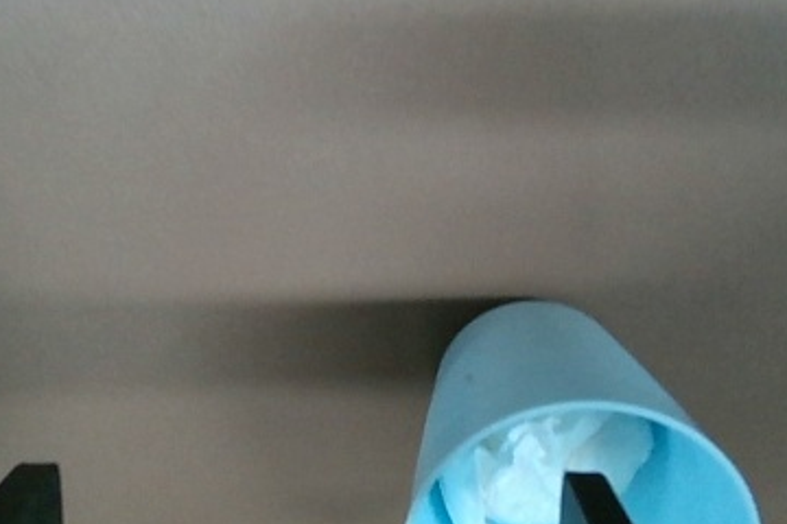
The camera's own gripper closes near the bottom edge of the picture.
Prompt: Find the offset of the blue cup at (530, 361) from the fingertip point, expressed in the gripper frame. A rough figure will do.
Response: 5 centimeters to the right, 2 centimeters up and 4 centimeters forward

